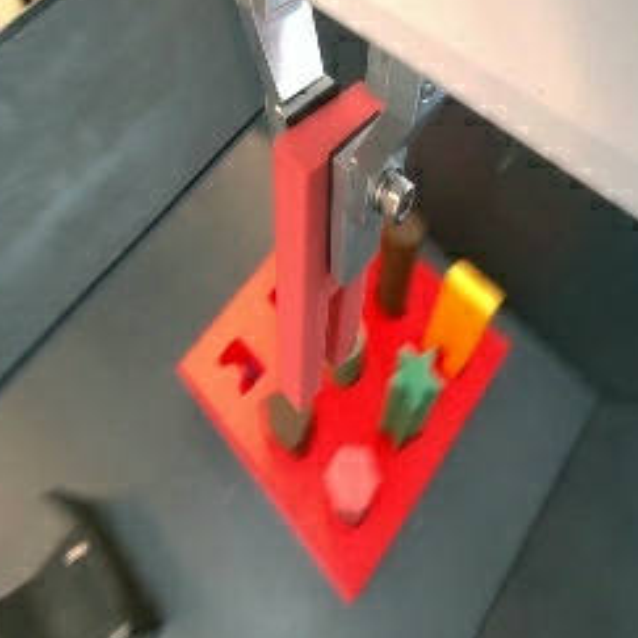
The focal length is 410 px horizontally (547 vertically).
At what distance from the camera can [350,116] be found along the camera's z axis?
4.86 inches

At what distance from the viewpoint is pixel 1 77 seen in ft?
1.422

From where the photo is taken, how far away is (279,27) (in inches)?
4.54

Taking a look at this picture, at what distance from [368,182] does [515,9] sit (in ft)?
0.169

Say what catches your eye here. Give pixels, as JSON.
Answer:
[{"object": "board", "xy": [258, 408]}]

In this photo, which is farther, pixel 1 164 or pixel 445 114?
pixel 1 164

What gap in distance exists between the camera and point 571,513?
14.72 inches

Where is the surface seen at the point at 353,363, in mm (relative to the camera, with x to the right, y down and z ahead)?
(30, 29, 357)

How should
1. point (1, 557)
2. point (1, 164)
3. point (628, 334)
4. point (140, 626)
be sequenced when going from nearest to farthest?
point (140, 626), point (628, 334), point (1, 557), point (1, 164)

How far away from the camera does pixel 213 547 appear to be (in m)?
0.398

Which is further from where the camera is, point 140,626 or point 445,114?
point 445,114

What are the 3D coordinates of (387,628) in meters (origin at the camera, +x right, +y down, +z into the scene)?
(0.062, 0.210, 0.370)

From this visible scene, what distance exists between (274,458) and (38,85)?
40.9 centimetres

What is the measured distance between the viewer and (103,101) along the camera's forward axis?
481 millimetres

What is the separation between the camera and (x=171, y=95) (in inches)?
20.29

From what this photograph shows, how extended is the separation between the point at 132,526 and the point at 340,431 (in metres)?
0.224

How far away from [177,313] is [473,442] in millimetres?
345

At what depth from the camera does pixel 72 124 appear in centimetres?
46.8
